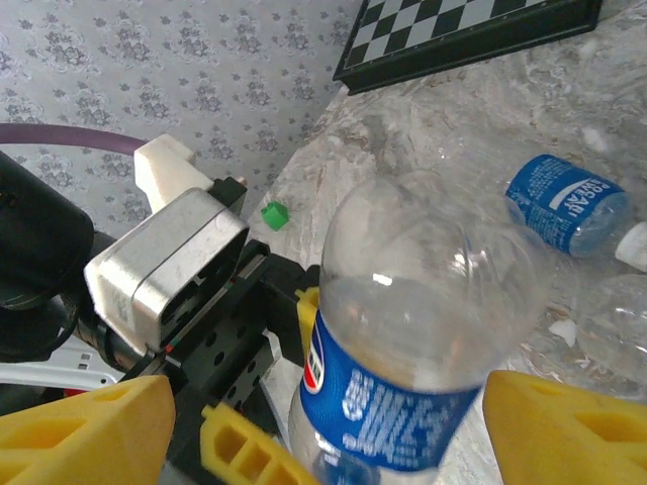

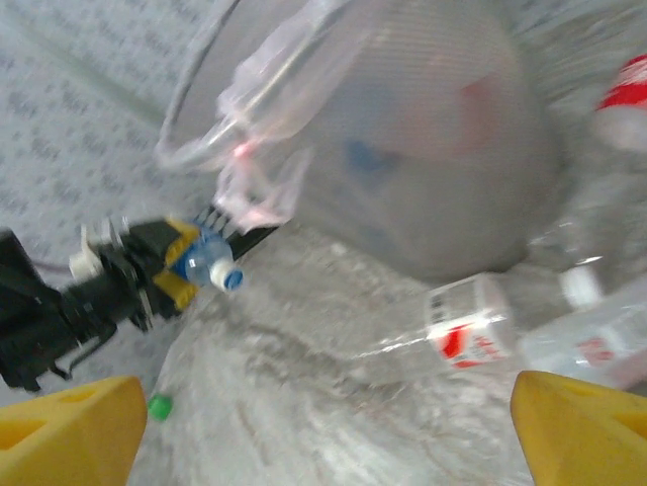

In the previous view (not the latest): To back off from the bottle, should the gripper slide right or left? left
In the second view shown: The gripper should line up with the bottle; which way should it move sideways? right
